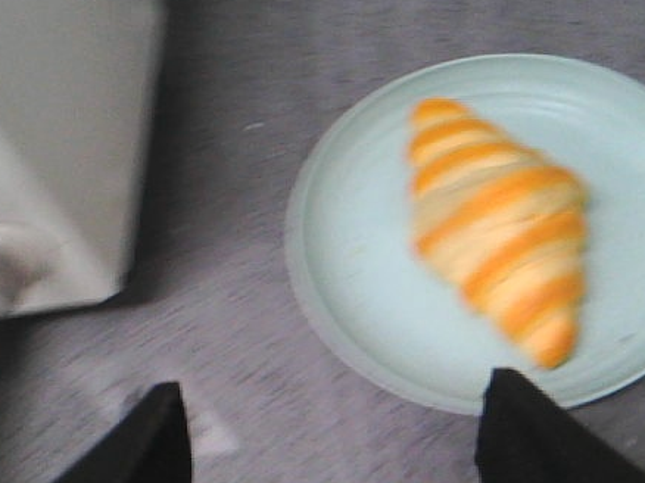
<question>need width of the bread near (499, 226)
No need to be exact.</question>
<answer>Approximately 7 centimeters.</answer>
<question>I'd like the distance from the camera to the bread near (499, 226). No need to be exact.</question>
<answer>Depth: 32 centimeters.</answer>
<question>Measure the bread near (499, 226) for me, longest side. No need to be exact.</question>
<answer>About 12 centimeters, I think.</answer>
